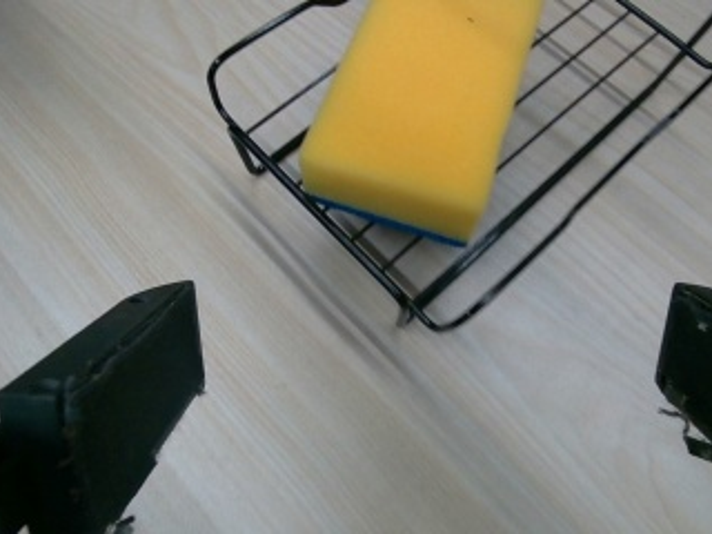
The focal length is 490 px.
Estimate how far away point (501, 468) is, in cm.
20.0
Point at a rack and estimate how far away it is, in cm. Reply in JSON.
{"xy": [608, 56], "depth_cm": 27.9}
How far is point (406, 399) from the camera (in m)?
0.209
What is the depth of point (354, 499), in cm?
19.5
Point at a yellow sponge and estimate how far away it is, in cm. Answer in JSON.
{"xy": [399, 154], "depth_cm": 17.4}
